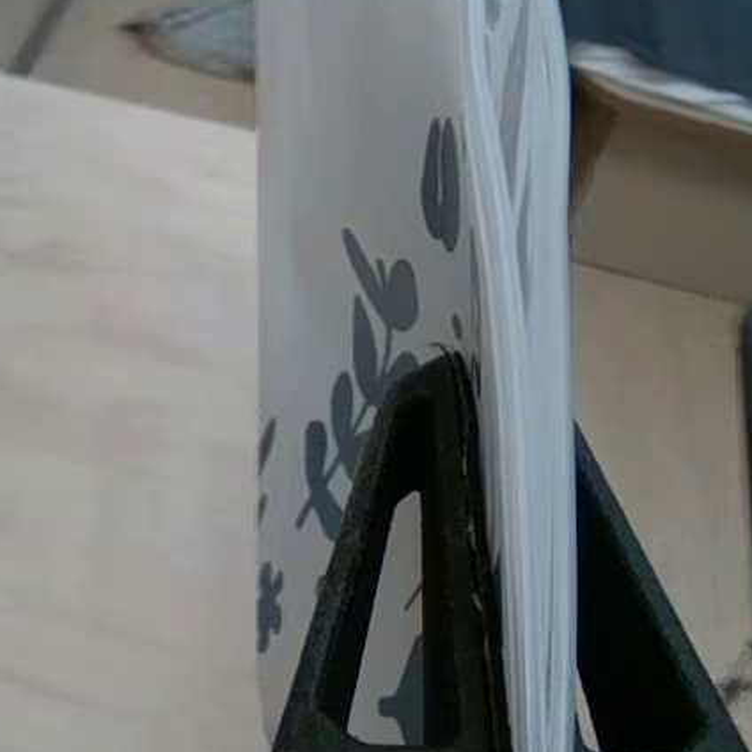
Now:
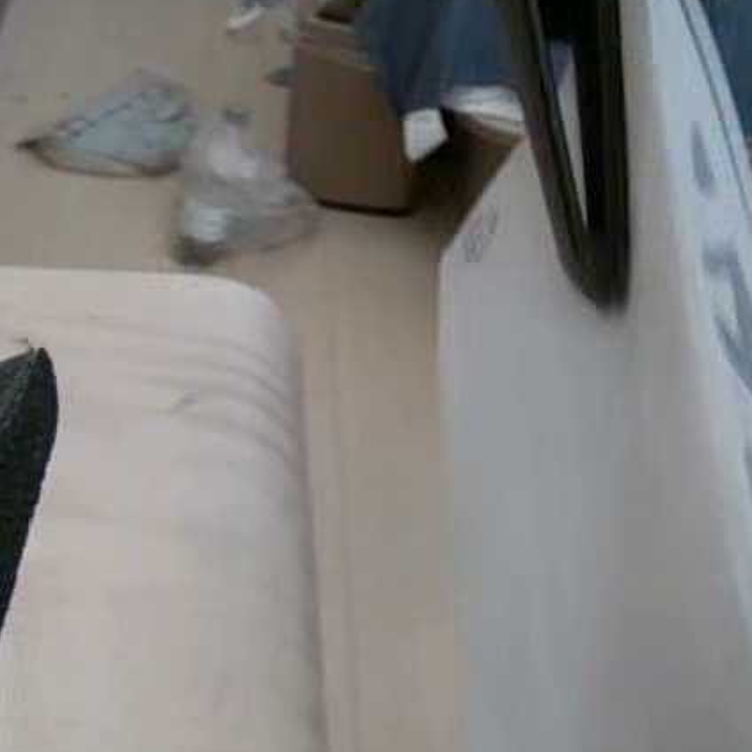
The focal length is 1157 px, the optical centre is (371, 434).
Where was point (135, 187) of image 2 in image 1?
[232, 87]
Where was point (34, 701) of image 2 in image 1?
[115, 531]
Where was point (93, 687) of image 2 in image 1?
[175, 529]
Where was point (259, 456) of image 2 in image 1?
hidden
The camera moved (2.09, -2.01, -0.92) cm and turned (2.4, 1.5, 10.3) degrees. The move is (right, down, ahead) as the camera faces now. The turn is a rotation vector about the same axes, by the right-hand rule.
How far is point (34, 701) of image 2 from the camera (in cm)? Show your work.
In image 1: (115, 531)
Lens distortion: small
Corrected for the turn = (115, 531) rotated by (-2.4, -1.5, -10.3) degrees = (108, 628)
Parallax in x = 108 − 34 = 74 px
Pixels from centre = 108 − 371 = -263 px
Depth = (focal length × move right − pixels from centre × move ahead) / parallax = (1157 × 2.09 − (-263) × (-0.92)) / 74 = (2418.13 − 241.96) / 74 = 2176.17 / 74 = 29.4 cm
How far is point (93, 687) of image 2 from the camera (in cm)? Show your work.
In image 1: (175, 529)
Lens distortion: small
Corrected for the turn = (175, 529) rotated by (-2.4, -1.5, -10.3) degrees = (168, 615)
Parallax in x = 168 − 93 = 75 px
Pixels from centre = 168 − 371 = -203 px
Depth = (focal length × move right − pixels from centre × move ahead) / parallax = (1157 × 2.09 − (-203) × (-0.92)) / 75 = (2418.13 − 186.76) / 75 = 2231.37 / 75 = 29.8 cm
